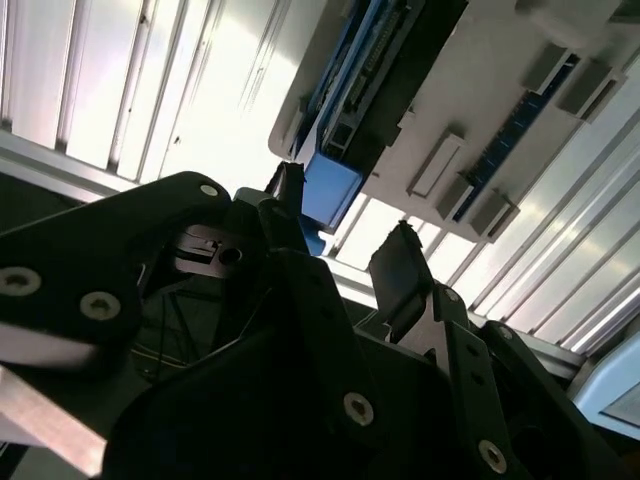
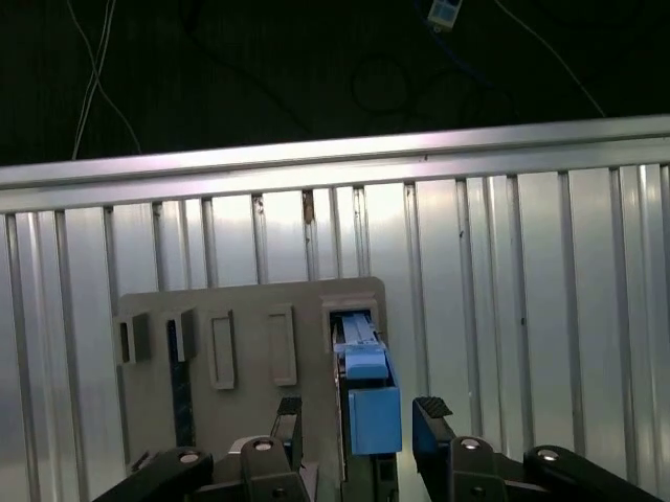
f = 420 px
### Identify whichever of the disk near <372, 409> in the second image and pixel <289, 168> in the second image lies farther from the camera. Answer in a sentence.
Of the disk near <372, 409> in the second image and pixel <289, 168> in the second image, the more remote from the camera is pixel <289, 168> in the second image.

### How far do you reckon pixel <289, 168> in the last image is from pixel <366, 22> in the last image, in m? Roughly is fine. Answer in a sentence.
The segment joining pixel <289, 168> in the last image and pixel <366, 22> in the last image has a length of 1.01 meters.

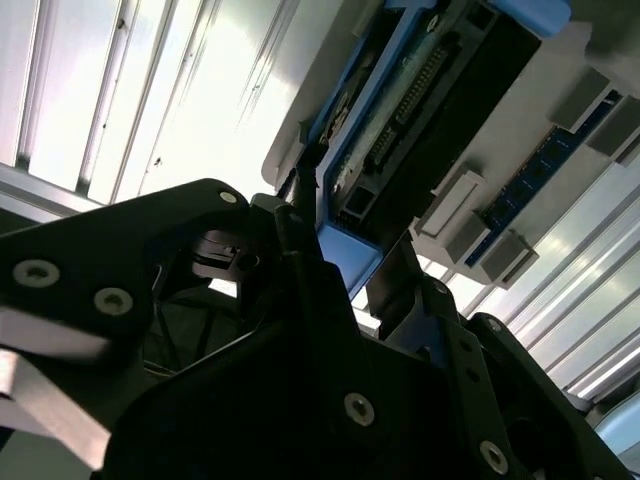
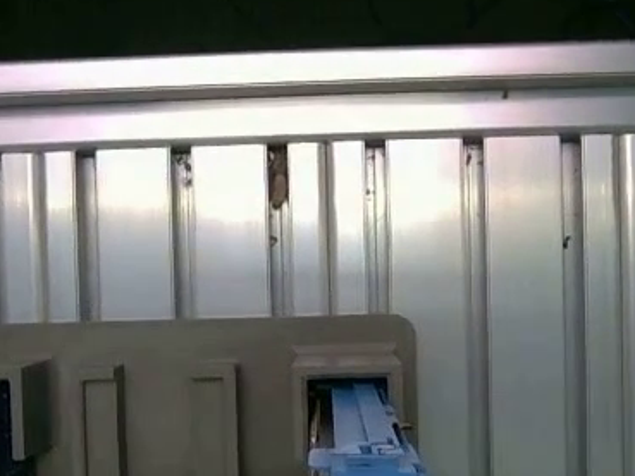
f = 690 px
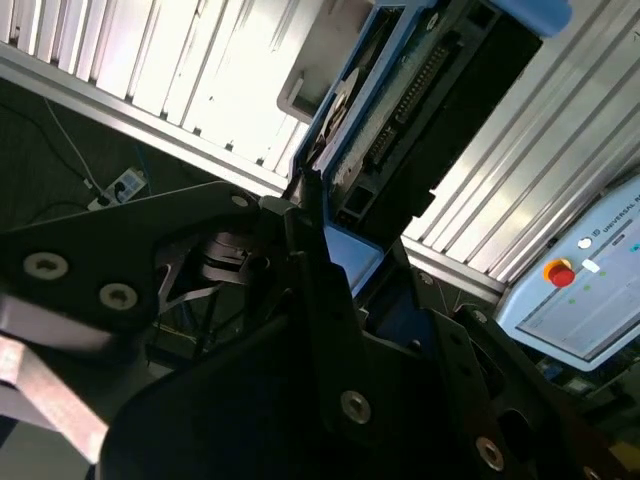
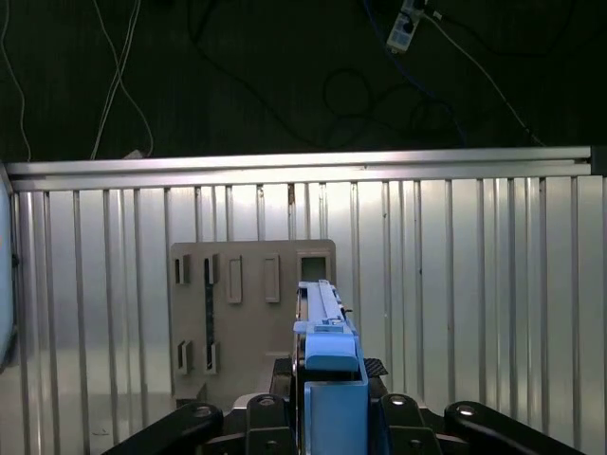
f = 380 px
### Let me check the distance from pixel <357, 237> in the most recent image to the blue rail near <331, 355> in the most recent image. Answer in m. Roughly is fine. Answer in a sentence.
The straight-line distance between pixel <357, 237> in the most recent image and the blue rail near <331, 355> in the most recent image is 0.36 meters.

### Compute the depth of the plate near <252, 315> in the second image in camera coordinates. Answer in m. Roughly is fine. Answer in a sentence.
The photo places the plate near <252, 315> in the second image at a depth of 0.32 meters.

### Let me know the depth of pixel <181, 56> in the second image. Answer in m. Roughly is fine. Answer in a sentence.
Pixel <181, 56> in the second image is at a depth of 1.16 meters.

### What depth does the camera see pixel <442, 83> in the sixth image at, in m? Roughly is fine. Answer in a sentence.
The distance from the camera to pixel <442, 83> in the sixth image is 1.29 meters.

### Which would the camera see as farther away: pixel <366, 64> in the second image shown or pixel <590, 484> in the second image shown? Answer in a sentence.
Between pixel <366, 64> in the second image shown and pixel <590, 484> in the second image shown, the object deeper in the scene is pixel <366, 64> in the second image shown.

